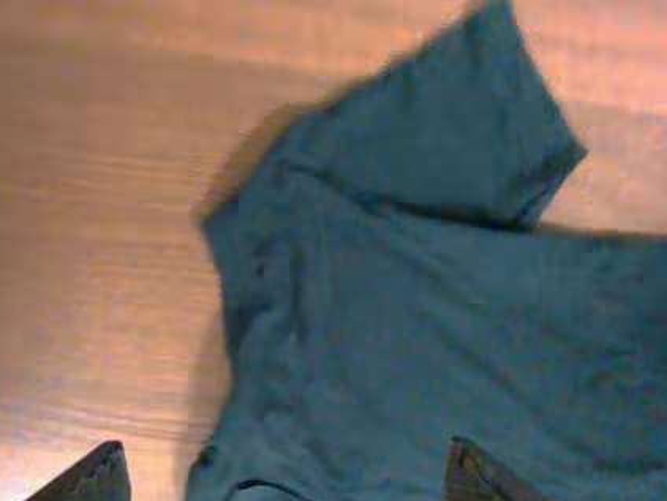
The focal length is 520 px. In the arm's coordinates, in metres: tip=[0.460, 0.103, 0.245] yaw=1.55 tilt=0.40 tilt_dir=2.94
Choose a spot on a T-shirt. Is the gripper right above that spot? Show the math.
T-shirt: at (435, 324)
Where the gripper would land: (261, 312)
Error right in the image ≈ 0.122 m
Error up in the image ≈ -0.009 m
Image right, in the arm's axes = (cos(yaw), sin(yaw)) = (cos(1.55), sin(1.55)) = (0.021, 1.000)
Image up, in the arm's axes = (-sin(yaw), cos(yaw)) = (-1.000, 0.021)
Move = error right * image right + error up * image up = 0.122 * (0.021, 1.000) + (-0.009) * (-1.000, 0.021) = (0.012, 0.122) m
Target = tip + move = (0.460, 0.103) + (0.012, 0.122) = (0.472, 0.225) m
Length of the move = sqrt(0.012^2 + 0.122^2) = 0.123 m
Lined up (within 0.02 m)? 0.123 >= 0.02, so no
